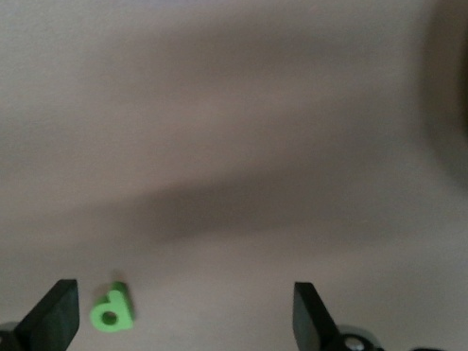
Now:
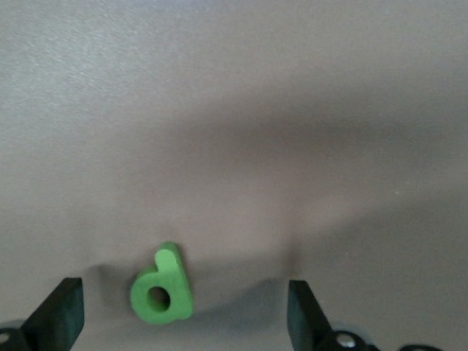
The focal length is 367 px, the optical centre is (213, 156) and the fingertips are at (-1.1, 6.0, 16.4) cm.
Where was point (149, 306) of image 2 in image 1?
[103, 322]
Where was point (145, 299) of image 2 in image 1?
[100, 318]
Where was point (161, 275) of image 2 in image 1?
[111, 304]
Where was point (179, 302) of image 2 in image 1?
[123, 320]
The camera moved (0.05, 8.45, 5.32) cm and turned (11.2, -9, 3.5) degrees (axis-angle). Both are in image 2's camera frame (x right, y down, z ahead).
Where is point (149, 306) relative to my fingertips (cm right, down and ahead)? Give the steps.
Same point in image 1: (103, 322)
Lens distortion: small
With the camera's turn undone = (103, 322) rotated by (-11.2, 9, -3.5) degrees = (168, 416)
Shift in y = 416 - 306 = 110 px
Pixels from centre = 416 - 156 = 260 px
Depth = (focal length * move down - pixels from centre * move ahead) / shift = (367 * 8.45 - 260 * 5.32) / 110 = (3101.15 - 1383.2) / 110 = 1717.95 / 110 = 15.6 cm
Right of the camera = (x - centre x) * depth / focal length = (149 - 213) * 15.6 / 367 = -2.7 cm
Down from the camera = (y - centre y) * depth / focal length = (306 - 156) * 15.6 / 367 = 6.4 cm
Offset = (right, down, depth) - fingertips = (-2.7, 6.4, 15.6) - (-1.1, 6.0, 16.4) = (-1.6, 0.4, -0.8) cm
If I closed now, would that point be between the fingertips? yes
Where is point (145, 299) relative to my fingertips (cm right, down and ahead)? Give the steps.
Same point in image 1: (100, 318)
Lens distortion: small
With the camera's turn undone = (100, 318) rotated by (-11.2, 9, -3.5) degrees = (165, 411)
Shift in y = 411 - 299 = 112 px
Pixels from centre = 411 - 156 = 255 px
Depth = (focal length * move down - pixels from centre * move ahead) / shift = (367 * 8.45 - 255 * 5.32) / 112 = (3101.15 - 1356.6) / 112 = 1744.55 / 112 = 15.6 cm
Right of the camera = (x - centre x) * depth / focal length = (145 - 213) * 15.6 / 367 = -2.9 cm
Down from the camera = (y - centre y) * depth / focal length = (299 - 156) * 15.6 / 367 = 6.1 cm
Offset = (right, down, depth) - fingertips = (-2.9, 6.1, 15.6) - (-1.1, 6.0, 16.4) = (-1.8, 0.1, -0.8) cm
If I closed now, would that point be between the fingertips? yes
